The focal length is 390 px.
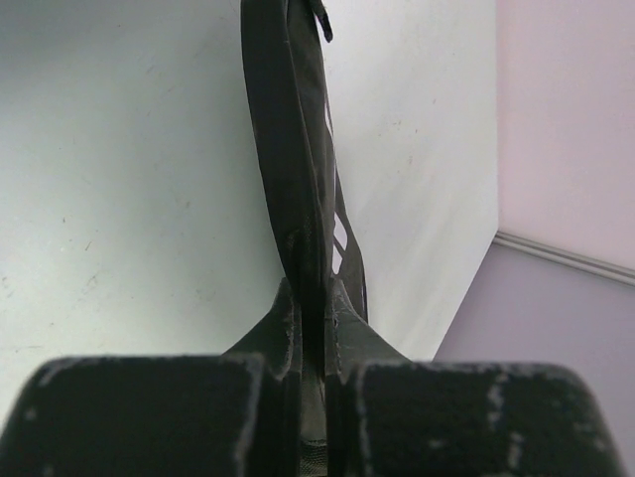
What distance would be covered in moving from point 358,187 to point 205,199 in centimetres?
18.7

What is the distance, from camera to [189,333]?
286 millimetres

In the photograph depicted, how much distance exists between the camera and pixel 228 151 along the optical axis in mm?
264

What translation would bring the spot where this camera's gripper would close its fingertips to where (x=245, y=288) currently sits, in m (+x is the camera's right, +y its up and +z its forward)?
(-0.061, -0.025, 0.169)

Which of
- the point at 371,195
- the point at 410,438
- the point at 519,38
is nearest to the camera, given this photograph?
the point at 410,438

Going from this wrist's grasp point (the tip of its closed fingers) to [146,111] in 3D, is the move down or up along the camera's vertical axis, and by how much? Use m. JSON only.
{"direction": "up", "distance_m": 0.086}

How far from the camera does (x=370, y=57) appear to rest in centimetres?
35.4

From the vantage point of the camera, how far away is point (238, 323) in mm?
325

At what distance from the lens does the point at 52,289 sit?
20.4cm

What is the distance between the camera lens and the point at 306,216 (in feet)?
0.41

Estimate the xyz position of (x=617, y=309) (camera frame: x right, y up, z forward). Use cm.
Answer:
(66.2, -16.5, 85.4)

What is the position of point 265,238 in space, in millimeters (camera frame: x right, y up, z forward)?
(-46, -1, 318)

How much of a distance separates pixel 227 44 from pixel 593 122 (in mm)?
631

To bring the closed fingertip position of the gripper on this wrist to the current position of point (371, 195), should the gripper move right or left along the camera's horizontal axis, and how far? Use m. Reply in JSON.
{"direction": "right", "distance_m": 0.058}

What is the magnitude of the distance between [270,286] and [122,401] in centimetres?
31.3

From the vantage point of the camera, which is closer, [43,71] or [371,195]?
[43,71]

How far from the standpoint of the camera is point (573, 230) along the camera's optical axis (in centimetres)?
85.5

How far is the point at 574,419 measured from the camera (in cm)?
3.1

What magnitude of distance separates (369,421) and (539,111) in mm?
761

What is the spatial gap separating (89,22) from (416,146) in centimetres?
37.8

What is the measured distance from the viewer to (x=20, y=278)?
192 mm

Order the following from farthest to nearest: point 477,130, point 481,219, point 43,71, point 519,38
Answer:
point 481,219 → point 477,130 → point 519,38 → point 43,71

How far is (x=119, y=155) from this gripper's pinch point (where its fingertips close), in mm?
139

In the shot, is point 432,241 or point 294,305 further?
point 432,241

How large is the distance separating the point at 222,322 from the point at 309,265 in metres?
0.21

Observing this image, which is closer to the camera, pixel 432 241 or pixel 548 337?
pixel 432 241

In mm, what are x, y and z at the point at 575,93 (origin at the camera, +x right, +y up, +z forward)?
(396, 220, 598)
